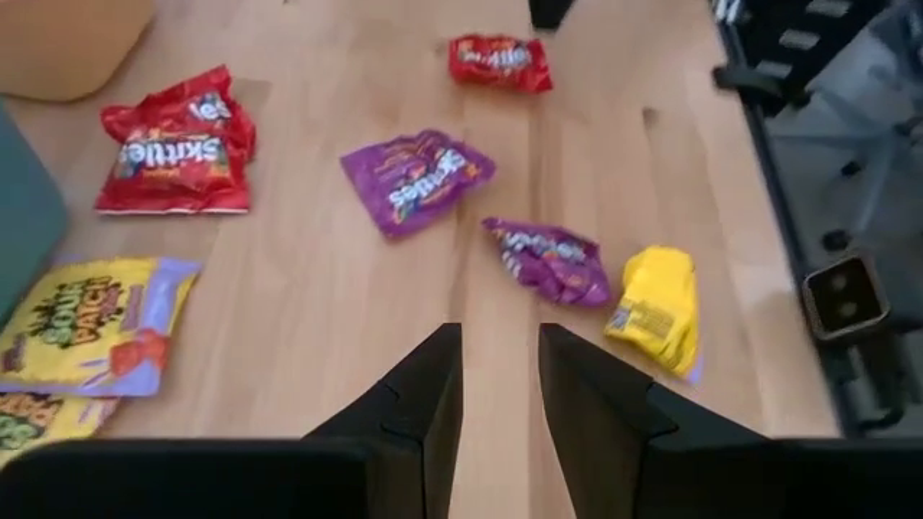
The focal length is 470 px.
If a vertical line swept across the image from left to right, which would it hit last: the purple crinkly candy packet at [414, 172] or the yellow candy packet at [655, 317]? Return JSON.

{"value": "the yellow candy packet"}

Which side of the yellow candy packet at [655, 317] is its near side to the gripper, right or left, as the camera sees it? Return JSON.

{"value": "left"}

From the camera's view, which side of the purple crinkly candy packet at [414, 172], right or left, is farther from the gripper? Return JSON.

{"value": "left"}

